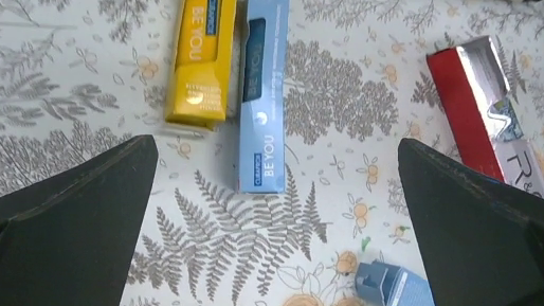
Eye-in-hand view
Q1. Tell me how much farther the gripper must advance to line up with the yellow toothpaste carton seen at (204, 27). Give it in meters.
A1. 0.154

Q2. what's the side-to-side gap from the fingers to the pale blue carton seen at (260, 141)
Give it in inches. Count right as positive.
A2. -0.5

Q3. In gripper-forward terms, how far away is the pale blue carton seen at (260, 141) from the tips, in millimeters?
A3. 81

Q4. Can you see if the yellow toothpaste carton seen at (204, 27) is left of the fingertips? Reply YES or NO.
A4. YES

